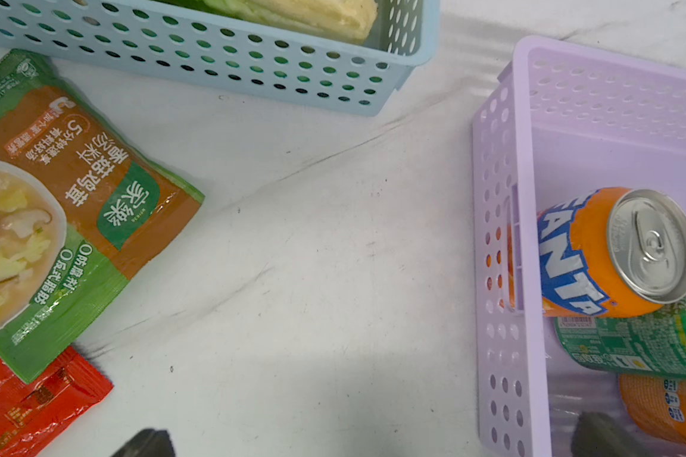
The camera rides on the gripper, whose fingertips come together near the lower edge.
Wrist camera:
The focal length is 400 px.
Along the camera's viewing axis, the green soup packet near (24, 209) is 0.220 metres out.
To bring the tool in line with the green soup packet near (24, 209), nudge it left.
